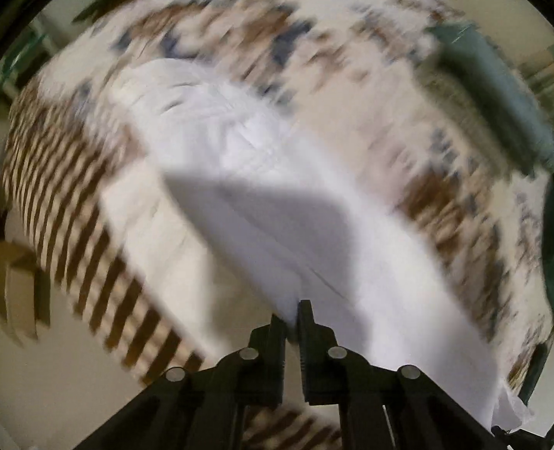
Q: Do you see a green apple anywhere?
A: no
Q: Depth to the bed @ <364, 60>, please. I need it in inches.
A: The depth of the bed @ <364, 60> is 11.9 inches.
Q: Could you estimate how far the spot at pixel <155, 223> is from the camera in inches?
A: In this image, the depth of the spot at pixel <155, 223> is roughly 8.0 inches.
Q: Can you tell if the spot at pixel <100, 183> is closer to the camera than the spot at pixel <450, 176>?
A: yes
